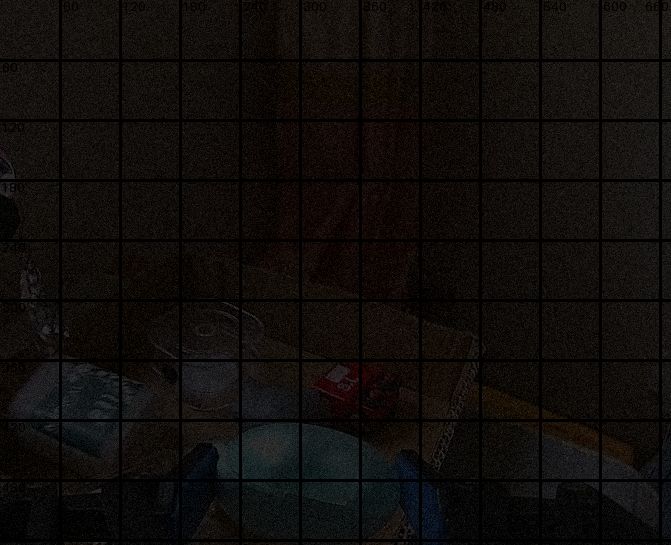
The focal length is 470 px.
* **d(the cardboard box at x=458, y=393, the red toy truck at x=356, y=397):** 7 cm
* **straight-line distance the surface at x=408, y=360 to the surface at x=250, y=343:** 11 cm
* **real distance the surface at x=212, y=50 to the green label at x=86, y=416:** 55 cm
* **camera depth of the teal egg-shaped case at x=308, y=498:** 11 cm
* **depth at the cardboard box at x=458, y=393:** 26 cm
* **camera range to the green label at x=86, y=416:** 23 cm
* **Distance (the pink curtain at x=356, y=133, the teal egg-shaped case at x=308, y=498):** 64 cm
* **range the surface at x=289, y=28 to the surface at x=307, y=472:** 68 cm
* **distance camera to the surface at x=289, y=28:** 64 cm
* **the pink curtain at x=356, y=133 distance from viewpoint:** 69 cm
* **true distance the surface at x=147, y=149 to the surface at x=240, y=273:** 30 cm
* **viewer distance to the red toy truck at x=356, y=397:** 30 cm
